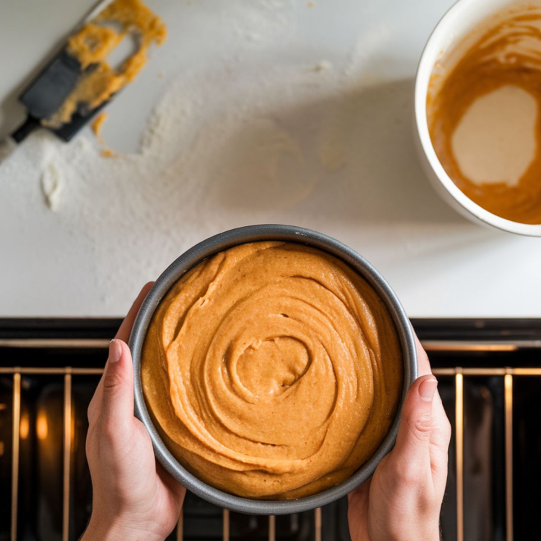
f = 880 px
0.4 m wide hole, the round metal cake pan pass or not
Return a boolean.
True
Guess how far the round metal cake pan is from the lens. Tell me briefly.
I'd say 0.662 m.
